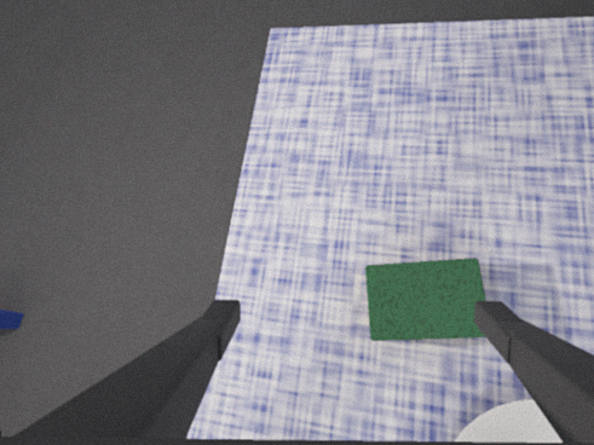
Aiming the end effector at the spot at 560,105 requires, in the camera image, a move up.
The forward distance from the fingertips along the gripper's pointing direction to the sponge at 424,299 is 172mm.
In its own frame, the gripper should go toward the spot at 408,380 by 58mm right and 144mm down.
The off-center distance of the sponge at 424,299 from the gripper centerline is 67mm right.
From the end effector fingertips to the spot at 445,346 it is 239mm.
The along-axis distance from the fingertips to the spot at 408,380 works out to 181mm.
